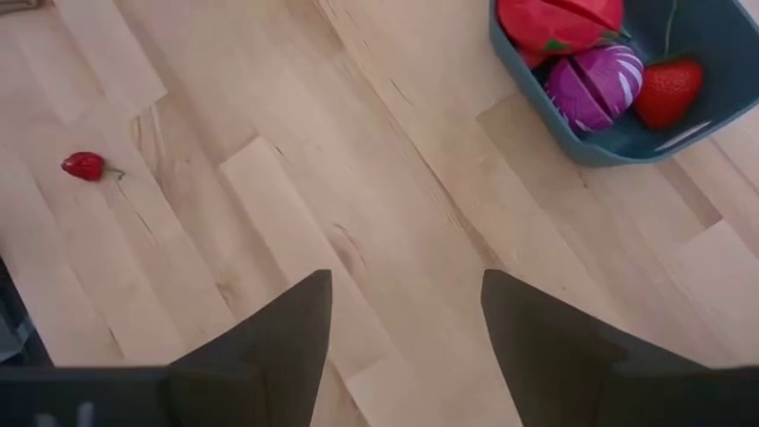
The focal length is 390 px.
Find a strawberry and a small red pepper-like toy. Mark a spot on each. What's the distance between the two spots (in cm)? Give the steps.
Strawberry: pixel (673, 77), depth ≈ 22.8 cm
Small red pepper-like toy: pixel (85, 166), depth ≈ 30.0 cm
Gap across the image ≈ 40.9 cm
Depth gap = 30.0 − 22.8 = 7.2 cm
Total distance = √(gap across the image² + depth gap²) = √(40.9² + 7.2²) = 41.5 cm
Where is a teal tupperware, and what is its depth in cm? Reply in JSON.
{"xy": [715, 33], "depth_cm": 21.9}
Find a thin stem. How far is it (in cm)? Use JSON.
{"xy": [670, 24], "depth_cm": 23.8}
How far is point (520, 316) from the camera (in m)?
0.084
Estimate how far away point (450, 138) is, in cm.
27.9
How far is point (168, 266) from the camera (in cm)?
29.8
